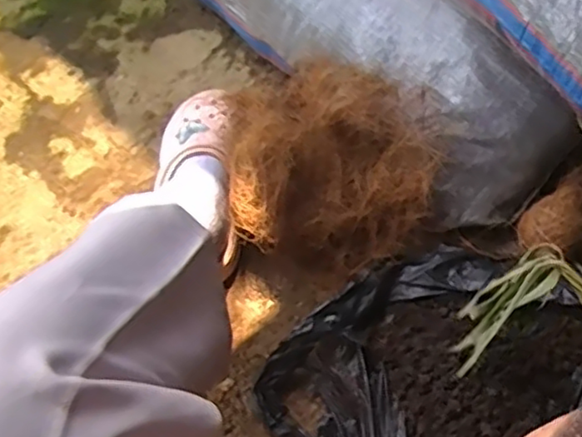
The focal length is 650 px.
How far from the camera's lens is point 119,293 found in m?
0.43

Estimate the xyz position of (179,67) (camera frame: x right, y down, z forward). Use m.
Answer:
(-0.158, -0.221, 0.975)

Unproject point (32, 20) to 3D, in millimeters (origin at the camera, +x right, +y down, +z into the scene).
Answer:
(-397, -310, 1066)

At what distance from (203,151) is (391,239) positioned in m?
0.24

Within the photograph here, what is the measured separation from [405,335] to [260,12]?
0.46m

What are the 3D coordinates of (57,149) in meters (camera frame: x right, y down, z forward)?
(-0.309, -0.094, 0.917)

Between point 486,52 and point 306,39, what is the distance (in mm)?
233

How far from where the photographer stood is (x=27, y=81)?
98.5 centimetres

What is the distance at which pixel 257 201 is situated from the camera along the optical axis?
0.68m

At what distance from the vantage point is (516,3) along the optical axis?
57.8 cm

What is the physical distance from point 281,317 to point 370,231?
150 mm

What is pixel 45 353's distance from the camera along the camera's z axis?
0.34 meters

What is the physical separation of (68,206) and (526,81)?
585 mm

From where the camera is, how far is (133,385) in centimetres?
37.2

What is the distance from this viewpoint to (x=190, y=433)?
0.42 m

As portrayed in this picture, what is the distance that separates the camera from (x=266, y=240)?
0.69 meters

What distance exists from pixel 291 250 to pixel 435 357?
19.8 cm

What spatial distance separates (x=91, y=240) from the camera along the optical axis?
48.5cm
